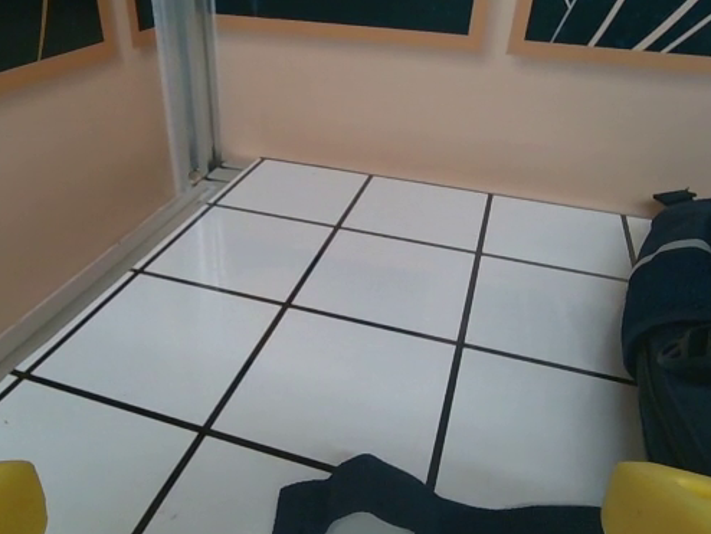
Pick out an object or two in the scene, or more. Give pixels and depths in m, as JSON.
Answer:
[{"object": "dark strap", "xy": [432, 517], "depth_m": 0.215}, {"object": "student bag", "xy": [708, 336], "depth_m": 0.237}]

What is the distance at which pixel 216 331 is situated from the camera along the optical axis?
30.3cm

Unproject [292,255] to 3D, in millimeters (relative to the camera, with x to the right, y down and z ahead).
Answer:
(-42, -7, 375)

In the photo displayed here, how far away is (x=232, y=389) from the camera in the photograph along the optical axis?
0.880 ft

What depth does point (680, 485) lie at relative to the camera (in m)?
0.082

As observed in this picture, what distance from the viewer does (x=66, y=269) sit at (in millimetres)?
398

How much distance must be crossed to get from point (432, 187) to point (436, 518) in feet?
1.007

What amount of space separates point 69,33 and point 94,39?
2.4cm

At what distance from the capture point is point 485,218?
0.435m

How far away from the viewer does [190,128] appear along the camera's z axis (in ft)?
1.680

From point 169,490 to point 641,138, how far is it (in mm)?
415

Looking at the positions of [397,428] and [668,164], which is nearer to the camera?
[397,428]

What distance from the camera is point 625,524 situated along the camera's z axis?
3.57 inches

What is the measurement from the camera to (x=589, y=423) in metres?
0.265

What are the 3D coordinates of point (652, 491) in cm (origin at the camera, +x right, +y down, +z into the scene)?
(4.3, 3.3, 8.4)

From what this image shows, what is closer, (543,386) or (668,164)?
(543,386)

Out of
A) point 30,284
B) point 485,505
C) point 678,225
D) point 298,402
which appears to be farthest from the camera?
point 30,284

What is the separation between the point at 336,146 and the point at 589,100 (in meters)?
0.207
